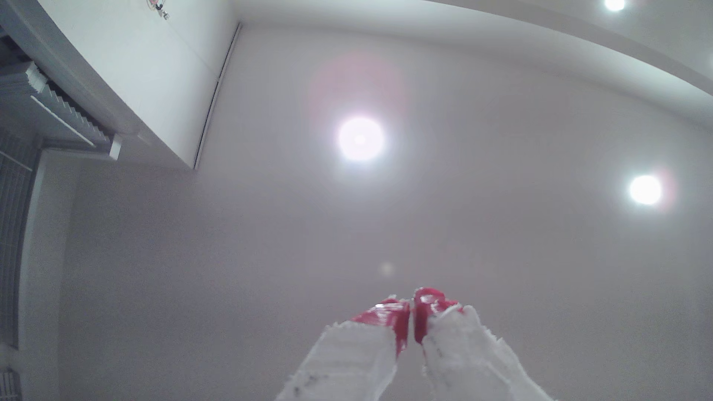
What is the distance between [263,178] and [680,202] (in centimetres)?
107.3

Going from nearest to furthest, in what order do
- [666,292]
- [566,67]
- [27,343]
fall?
[27,343] → [666,292] → [566,67]

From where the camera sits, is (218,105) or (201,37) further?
(218,105)

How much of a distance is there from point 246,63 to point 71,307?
0.699 m

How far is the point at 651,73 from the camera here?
3.169 ft

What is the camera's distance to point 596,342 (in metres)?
0.862

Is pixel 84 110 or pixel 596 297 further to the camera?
pixel 596 297

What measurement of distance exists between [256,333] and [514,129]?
0.699 metres

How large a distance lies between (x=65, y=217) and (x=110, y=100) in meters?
0.396

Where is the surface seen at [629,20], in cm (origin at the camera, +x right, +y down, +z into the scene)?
(67.2, -50.2, 91.8)

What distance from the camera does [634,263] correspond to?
92.4 centimetres

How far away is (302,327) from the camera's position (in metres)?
0.822

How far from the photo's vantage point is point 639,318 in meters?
0.887

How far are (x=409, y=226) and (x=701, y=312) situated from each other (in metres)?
0.877

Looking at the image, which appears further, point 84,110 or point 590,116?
point 590,116

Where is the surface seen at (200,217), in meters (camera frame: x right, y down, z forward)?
(-0.347, 0.016, 0.861)

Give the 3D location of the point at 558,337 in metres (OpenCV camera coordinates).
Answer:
(0.387, 0.268, 0.859)

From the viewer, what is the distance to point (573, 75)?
1.050m

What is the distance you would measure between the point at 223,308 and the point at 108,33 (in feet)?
1.807

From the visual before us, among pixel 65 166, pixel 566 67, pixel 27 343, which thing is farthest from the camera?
pixel 566 67

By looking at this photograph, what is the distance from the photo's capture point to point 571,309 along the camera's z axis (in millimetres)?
878

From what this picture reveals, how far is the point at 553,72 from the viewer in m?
1.049

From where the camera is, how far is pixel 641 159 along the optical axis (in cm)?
100.8
